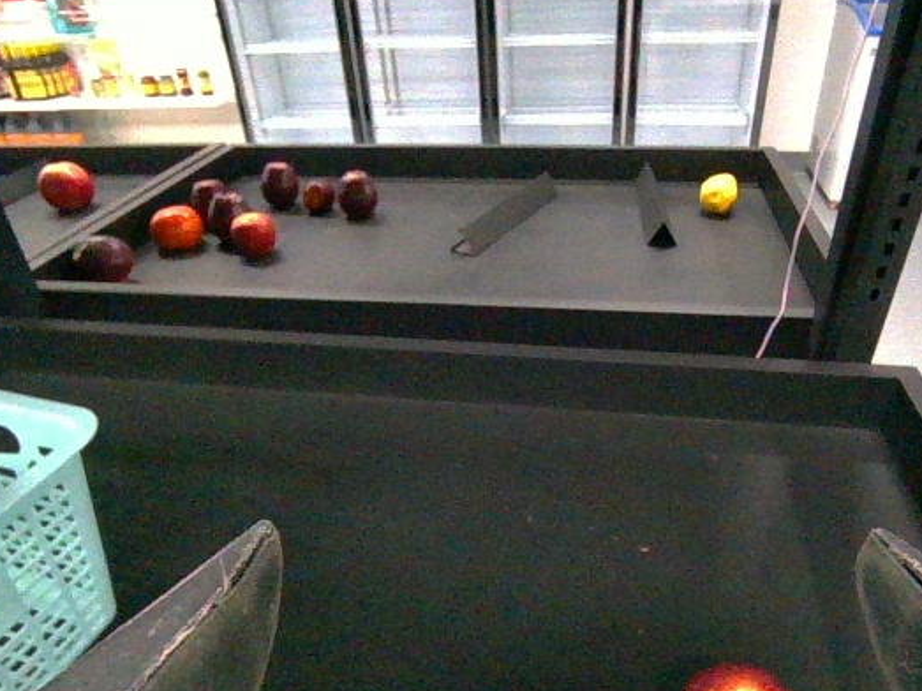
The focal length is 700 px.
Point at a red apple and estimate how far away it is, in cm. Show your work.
Pixel: (254, 228)
Endpoints: (253, 212), (253, 260)
Size in pixels = 260 - 212 = 48 px
Physical size ~ 8.4 cm
Depth = focal length * physical size / size in pixels = 700 * 8.4 / 48 = 122.5 cm
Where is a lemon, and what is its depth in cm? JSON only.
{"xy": [720, 187], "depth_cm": 130.4}
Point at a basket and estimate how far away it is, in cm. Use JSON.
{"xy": [30, 601], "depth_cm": 47.1}
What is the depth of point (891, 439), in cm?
74.0
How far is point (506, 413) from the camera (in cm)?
81.9
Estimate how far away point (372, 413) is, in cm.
82.4
